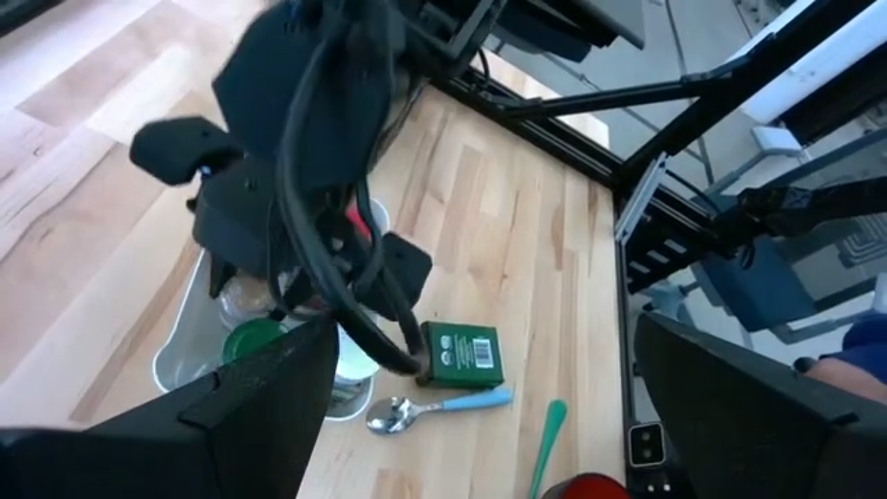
What is the green spoon handle at 556,416's position relative to the fingertips, in the tool frame? Right: 105 millimeters, down: 271 millimeters, forward: 294 millimeters
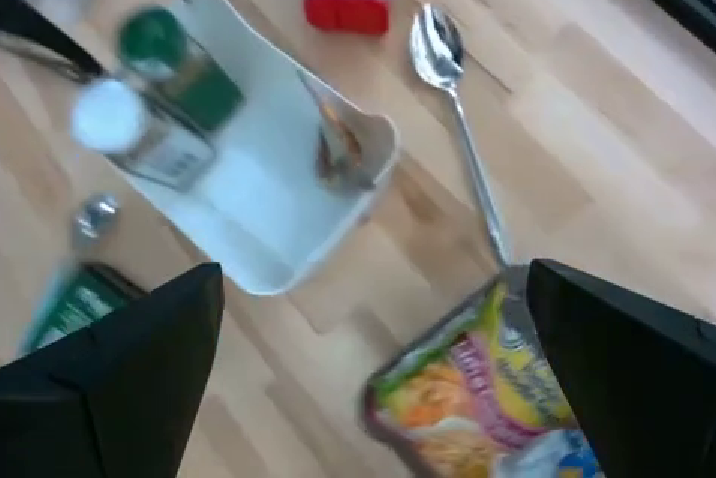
What is the green-lidded spice jar at 161,56's position relative to the fingertips, in the tool frame? Left: 122 millimeters, up: 36 millimeters, forward: 217 millimeters
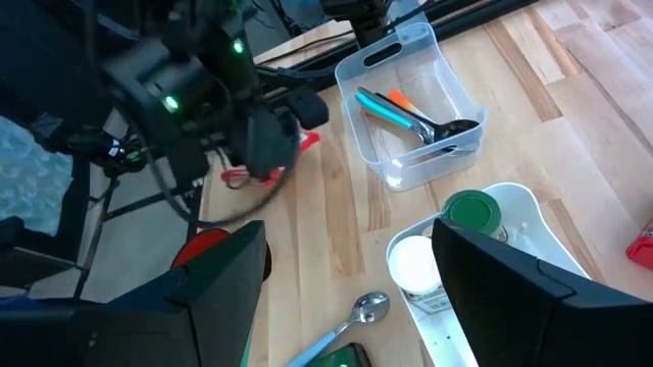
What is the white-lidded jar at 411,261's position relative to the fingertips, in the tool frame? Right: 58 millimeters, down: 95 millimeters, forward: 126 millimeters
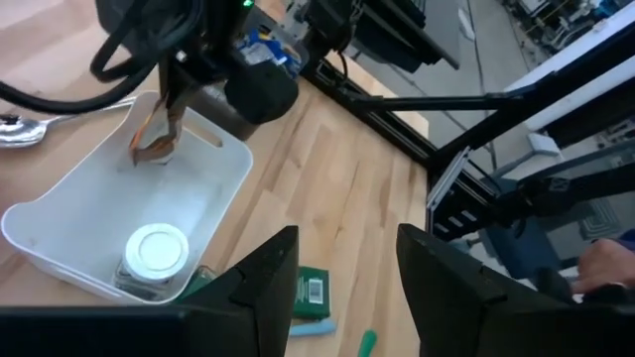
What is the green box at 312,306's position relative to the fingertips, in the tool frame? Left: 21 millimeters, down: 216 millimeters, forward: 213 millimeters
